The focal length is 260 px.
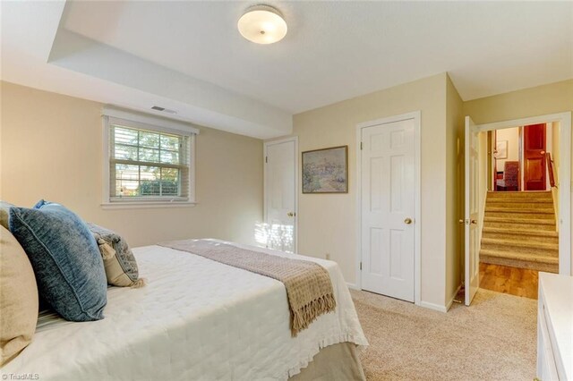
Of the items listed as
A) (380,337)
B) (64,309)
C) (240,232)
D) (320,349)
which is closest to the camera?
(64,309)

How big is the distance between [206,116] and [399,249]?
268cm

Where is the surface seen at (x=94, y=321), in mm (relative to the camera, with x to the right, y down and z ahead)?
(-694, 474, 950)

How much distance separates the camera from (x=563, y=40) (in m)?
2.06

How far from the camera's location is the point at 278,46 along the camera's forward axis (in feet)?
7.07

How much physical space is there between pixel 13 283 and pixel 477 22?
9.23 ft

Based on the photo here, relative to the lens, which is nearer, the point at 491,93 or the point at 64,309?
the point at 64,309

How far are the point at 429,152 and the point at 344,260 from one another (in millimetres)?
1635

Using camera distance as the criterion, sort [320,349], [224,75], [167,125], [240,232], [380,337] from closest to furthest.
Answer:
[320,349]
[380,337]
[224,75]
[167,125]
[240,232]

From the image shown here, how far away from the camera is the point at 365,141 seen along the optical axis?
126 inches

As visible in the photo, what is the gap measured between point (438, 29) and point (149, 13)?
2049mm

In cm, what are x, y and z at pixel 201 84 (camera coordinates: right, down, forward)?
(-90, -113, 279)

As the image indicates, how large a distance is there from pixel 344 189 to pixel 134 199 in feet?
8.13

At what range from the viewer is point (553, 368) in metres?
0.80

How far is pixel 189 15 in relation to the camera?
5.88 ft

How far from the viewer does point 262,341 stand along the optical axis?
1202 mm

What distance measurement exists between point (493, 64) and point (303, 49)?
1.79 metres

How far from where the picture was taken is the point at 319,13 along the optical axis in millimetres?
1776

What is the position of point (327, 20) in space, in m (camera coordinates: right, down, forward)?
(0.29, -1.19, 1.84)

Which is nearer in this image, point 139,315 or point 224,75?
point 139,315

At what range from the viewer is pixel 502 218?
195 inches

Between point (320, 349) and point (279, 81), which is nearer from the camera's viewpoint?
point (320, 349)

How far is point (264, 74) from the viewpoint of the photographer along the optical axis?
266 cm
